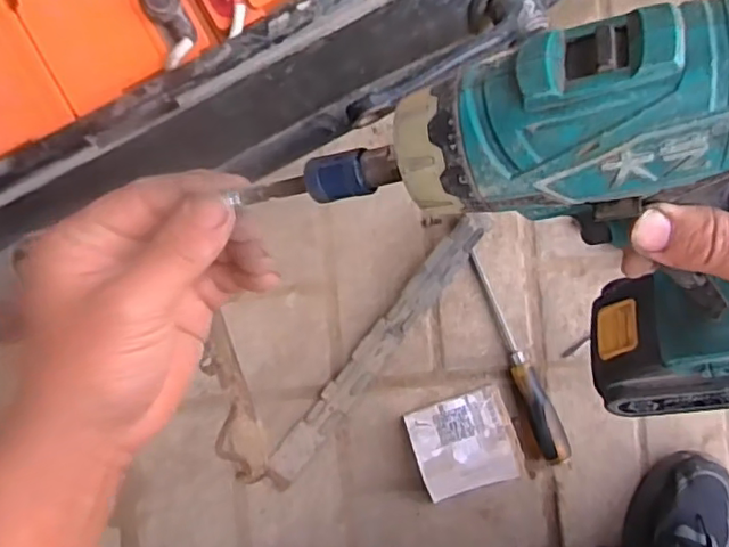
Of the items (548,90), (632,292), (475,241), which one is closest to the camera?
(548,90)

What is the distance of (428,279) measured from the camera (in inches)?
25.49

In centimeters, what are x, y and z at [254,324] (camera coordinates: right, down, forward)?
(-10.0, 4.9, 66.9)

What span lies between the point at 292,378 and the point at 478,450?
0.190 m

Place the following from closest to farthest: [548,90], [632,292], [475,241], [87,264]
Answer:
[548,90] < [87,264] < [632,292] < [475,241]

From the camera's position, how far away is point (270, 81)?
1.211 feet

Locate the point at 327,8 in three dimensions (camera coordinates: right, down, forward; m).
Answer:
(-0.015, -0.126, 0.344)

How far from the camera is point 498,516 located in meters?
0.648

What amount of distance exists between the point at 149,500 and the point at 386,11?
50.6 cm

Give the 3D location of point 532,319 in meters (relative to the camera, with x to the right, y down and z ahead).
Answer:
(0.168, 0.046, 0.661)

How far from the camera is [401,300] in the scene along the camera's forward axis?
25.69 inches

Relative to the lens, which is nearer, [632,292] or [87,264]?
[87,264]

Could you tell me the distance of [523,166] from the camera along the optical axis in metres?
0.217

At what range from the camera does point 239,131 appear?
0.409 metres

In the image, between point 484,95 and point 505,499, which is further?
point 505,499

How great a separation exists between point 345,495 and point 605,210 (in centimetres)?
49.6

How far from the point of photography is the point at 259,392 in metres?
0.664

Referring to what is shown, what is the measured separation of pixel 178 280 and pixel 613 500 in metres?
0.530

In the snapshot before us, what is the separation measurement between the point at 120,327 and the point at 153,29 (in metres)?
0.162

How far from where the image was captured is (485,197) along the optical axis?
230 mm

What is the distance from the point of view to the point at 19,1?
0.370 metres

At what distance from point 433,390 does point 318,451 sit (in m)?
0.124
